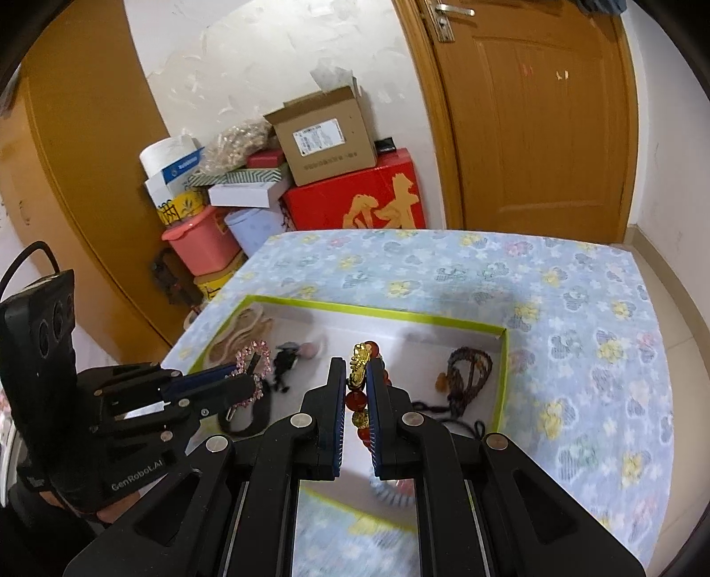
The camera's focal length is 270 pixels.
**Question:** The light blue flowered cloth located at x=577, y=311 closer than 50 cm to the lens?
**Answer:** Yep

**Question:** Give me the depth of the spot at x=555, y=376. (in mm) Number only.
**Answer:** 166

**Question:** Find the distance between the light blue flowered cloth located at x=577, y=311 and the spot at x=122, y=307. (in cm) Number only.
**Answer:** 102.2

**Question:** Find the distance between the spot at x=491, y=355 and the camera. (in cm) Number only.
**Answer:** 19.3

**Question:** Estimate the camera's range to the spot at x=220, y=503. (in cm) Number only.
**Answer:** 4.8

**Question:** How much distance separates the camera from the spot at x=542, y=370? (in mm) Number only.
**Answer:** 174

